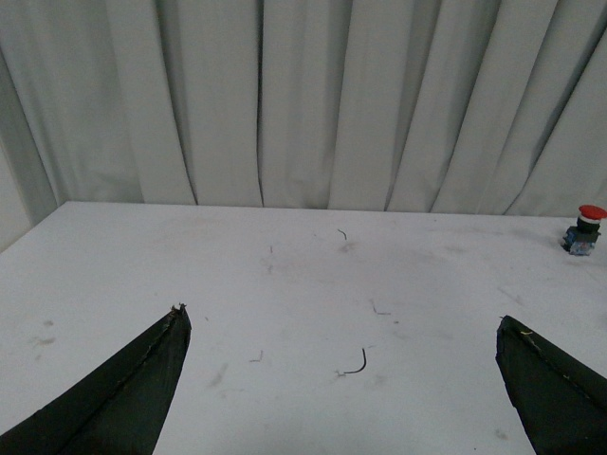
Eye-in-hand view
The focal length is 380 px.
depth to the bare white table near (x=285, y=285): 0.520 m.
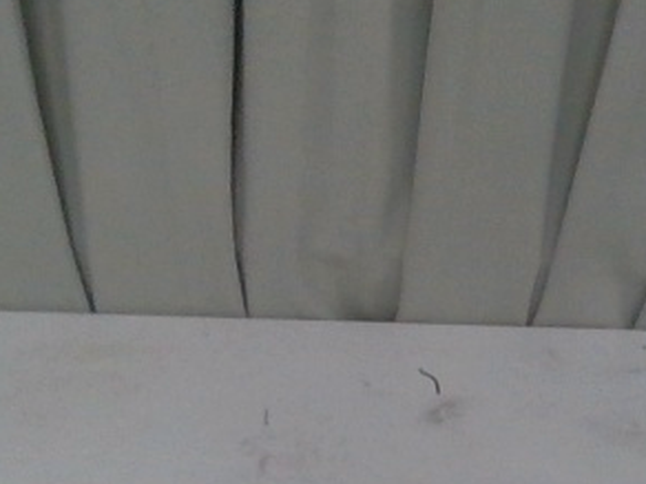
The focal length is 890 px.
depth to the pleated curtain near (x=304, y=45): 0.594 m.
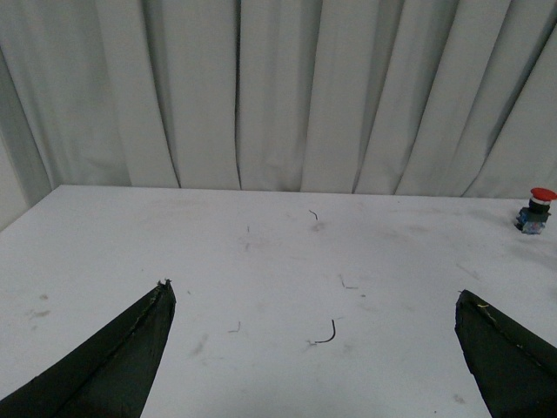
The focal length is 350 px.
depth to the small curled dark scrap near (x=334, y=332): 0.412 m.
